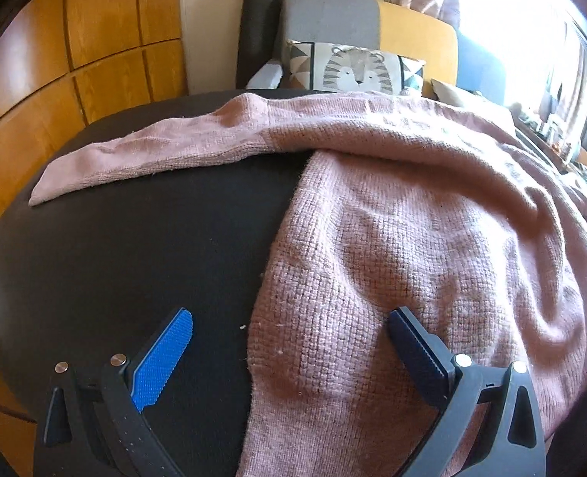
Input: What margin of depth does the point at [170, 176] have over the point at [163, 423]?
Output: ~12.9 centimetres
Input: Give me the depth of the point at [290, 190].
Output: ~19.3 centimetres
Input: What's the range from the camera to the point at [175, 173]?
Output: ~21.1 centimetres
Input: Does the point at [423, 290] appear closer to the camera than the point at [469, 319] in this picture? Answer yes or no.
Output: No
Input: Give me the range from the camera to the point at [231, 102].
Output: ~28.0 centimetres
Input: So how far is the point at [175, 173] from the point at [423, 290]?
Output: ~23.3 centimetres
Input: How far apart are the point at [163, 423] and the point at [231, 102] in real space, point to point?
Output: ~34.7 centimetres
